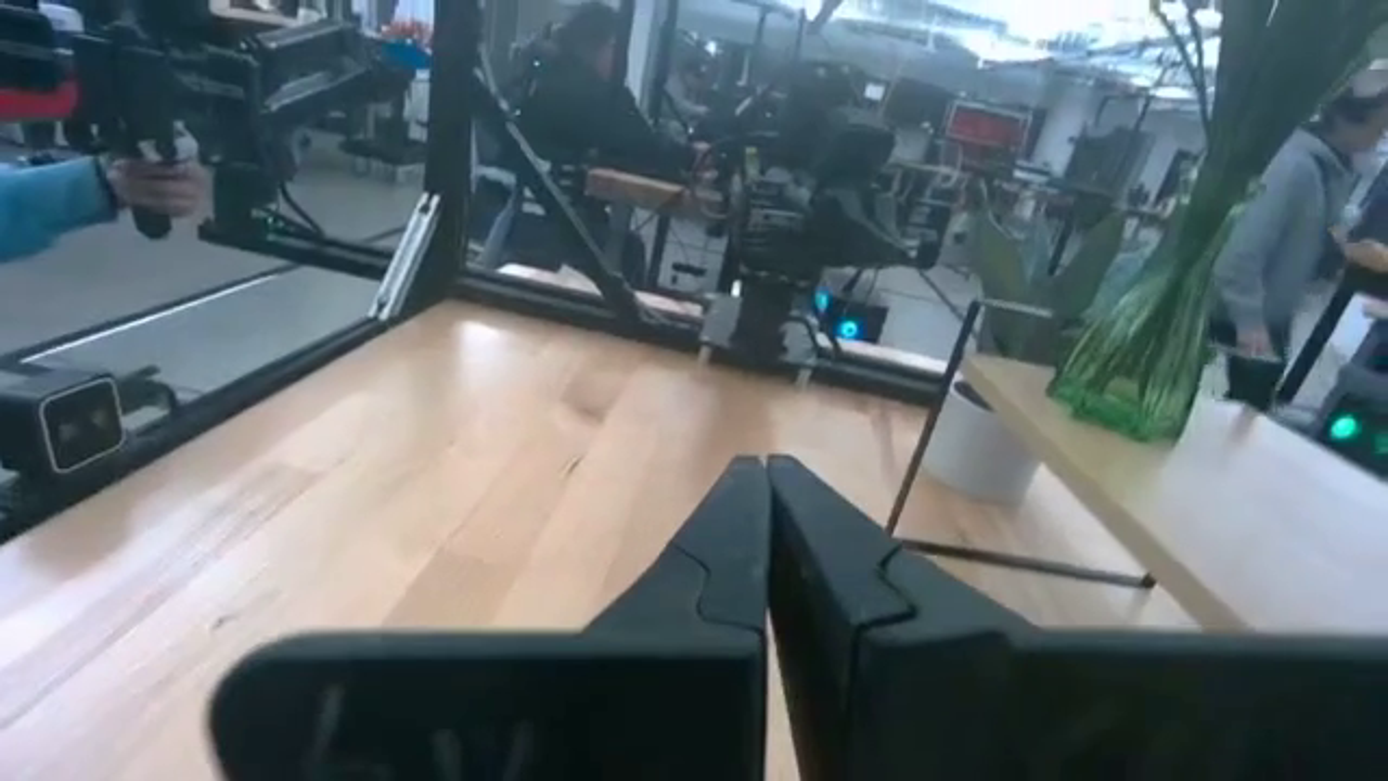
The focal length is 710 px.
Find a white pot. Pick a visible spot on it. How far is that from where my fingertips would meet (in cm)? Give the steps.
Where the fingertips would meet: pixel (766, 509), depth: about 10.9 cm
White pot: pixel (981, 463), depth: about 57.2 cm
Forward = object depth - fingertip depth = 57.2 - 10.9 = 46.3 cm
Right of the fingertips: about 22.0 cm
Down from the fingertips: about 4.2 cm
Distance = sqrt(forward^2 + right^2 + down^2) = sqrt(46.3^2 + 22.0^2 + 4.2^2) = 51.4 cm
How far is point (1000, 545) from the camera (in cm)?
51.9
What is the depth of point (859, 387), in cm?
75.6
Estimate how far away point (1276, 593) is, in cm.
23.0
